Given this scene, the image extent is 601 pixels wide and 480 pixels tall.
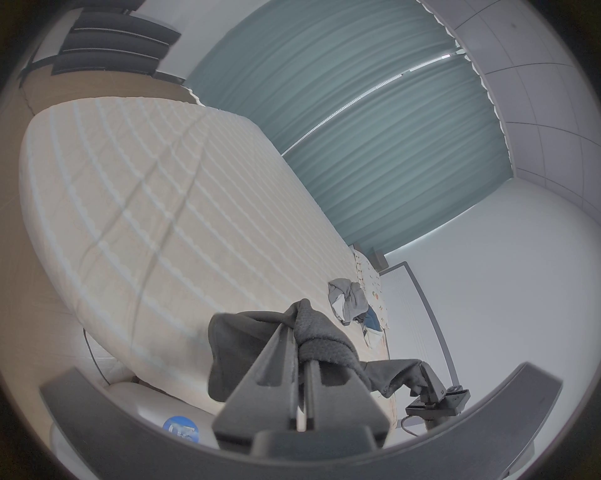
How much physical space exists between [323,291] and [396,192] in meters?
1.464

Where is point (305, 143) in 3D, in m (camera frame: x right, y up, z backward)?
(0.053, 0.970, -1.483)

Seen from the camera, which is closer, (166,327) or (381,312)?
(166,327)

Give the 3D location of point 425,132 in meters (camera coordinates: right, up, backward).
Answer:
(1.260, 1.081, -1.182)

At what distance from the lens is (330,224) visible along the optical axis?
1466mm

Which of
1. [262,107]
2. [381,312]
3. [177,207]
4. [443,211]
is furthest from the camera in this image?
[443,211]

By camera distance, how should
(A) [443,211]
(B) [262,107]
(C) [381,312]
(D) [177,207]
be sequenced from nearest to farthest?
1. (D) [177,207]
2. (C) [381,312]
3. (B) [262,107]
4. (A) [443,211]

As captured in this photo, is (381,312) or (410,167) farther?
(410,167)

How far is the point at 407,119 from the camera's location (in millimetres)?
1166

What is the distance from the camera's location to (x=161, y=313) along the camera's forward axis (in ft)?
0.680

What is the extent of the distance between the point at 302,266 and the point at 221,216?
380mm

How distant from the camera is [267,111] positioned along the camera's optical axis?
1365mm

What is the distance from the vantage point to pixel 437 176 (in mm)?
1360

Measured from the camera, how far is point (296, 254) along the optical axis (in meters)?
0.680

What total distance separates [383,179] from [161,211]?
1795 millimetres

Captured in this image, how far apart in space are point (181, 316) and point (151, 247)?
0.140m

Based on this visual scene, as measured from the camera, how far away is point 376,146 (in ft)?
4.504

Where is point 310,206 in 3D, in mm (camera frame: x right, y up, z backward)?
(80, 253, -1213)

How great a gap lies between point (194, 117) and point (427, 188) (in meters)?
2.077

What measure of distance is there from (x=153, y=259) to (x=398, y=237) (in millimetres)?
2177

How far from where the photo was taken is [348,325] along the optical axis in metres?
0.745

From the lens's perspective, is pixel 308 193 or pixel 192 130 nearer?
pixel 192 130

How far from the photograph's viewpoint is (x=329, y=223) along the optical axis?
4.664 ft
